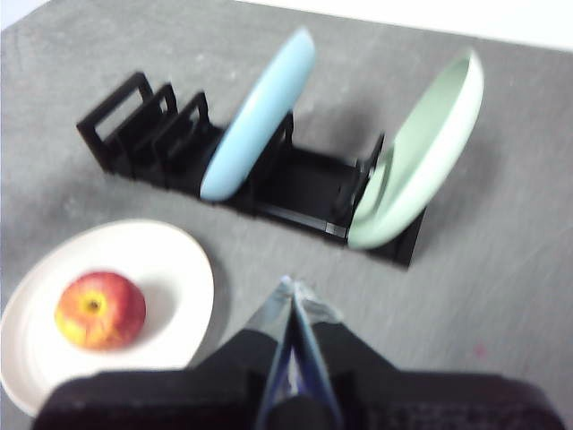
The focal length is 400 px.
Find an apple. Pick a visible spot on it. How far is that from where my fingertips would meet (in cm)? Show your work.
Where the fingertips would meet: at (293, 291), depth ≈ 13.4 cm
Apple: at (100, 309), depth ≈ 33.6 cm
Ahead = object depth − fingertip depth = 33.6 − 13.4 = 20.2 cm
Right of the fingertips ≈ -15.9 cm
Down from the fingertips ≈ 5.3 cm
Straight-line distance = √(ahead² + right² + down²) = √(20.2² + (-15.9)² + 5.3²) = 26.2 cm
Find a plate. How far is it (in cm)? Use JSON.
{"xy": [152, 253], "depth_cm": 43.4}
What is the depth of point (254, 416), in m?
0.067
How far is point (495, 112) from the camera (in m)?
0.547
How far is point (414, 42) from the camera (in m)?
0.669
